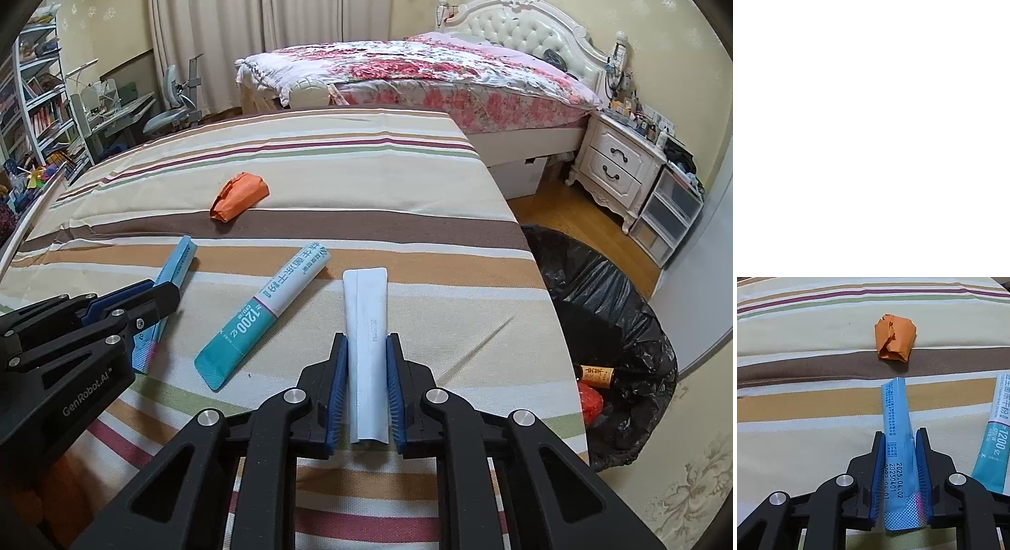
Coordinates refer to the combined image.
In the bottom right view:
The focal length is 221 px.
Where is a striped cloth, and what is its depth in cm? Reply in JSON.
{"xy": [754, 401], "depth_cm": 13.9}
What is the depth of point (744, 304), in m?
0.232
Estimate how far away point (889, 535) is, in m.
0.095
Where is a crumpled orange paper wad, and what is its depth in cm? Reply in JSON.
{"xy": [896, 338], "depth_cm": 17.4}
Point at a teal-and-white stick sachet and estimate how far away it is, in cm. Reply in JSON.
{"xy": [1000, 430], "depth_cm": 13.1}
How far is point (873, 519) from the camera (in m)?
0.064
